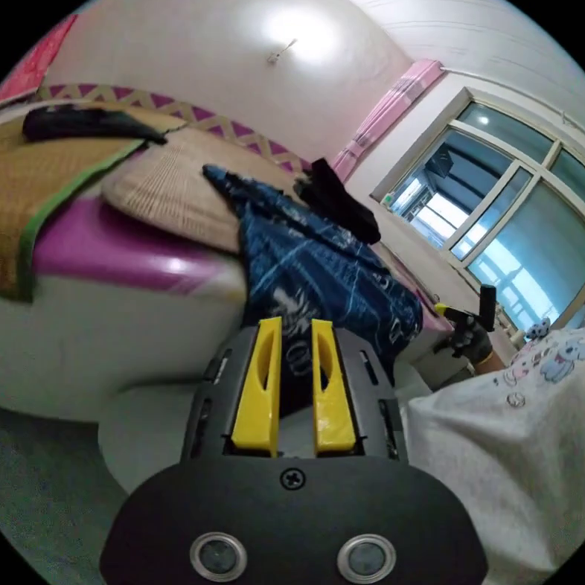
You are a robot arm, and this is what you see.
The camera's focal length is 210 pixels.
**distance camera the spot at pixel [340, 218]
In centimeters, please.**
79.0

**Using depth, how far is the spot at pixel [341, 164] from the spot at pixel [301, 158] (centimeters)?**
41.6

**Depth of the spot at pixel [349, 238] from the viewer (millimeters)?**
599

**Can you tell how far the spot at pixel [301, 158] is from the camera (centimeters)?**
193.8

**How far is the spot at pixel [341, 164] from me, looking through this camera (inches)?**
72.7

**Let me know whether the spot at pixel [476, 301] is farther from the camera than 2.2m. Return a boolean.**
False

